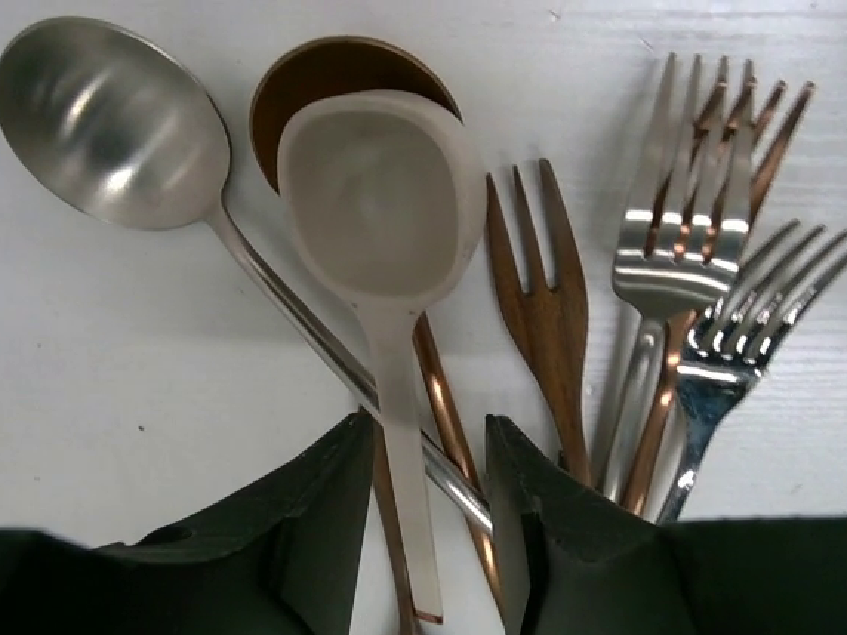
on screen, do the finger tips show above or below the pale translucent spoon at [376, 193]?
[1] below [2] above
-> [1]
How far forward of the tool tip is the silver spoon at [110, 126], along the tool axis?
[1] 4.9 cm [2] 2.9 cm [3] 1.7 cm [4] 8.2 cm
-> [1]
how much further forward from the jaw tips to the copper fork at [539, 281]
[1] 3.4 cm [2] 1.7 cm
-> [1]
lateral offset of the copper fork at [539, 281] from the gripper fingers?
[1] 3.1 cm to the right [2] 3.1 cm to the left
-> [1]
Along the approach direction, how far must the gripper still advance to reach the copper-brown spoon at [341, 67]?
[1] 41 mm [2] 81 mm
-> [1]
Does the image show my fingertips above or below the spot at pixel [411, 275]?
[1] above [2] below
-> [2]
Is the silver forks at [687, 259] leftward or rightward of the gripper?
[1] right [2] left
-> [1]
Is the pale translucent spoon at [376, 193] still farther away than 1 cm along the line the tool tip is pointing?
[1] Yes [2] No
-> [1]
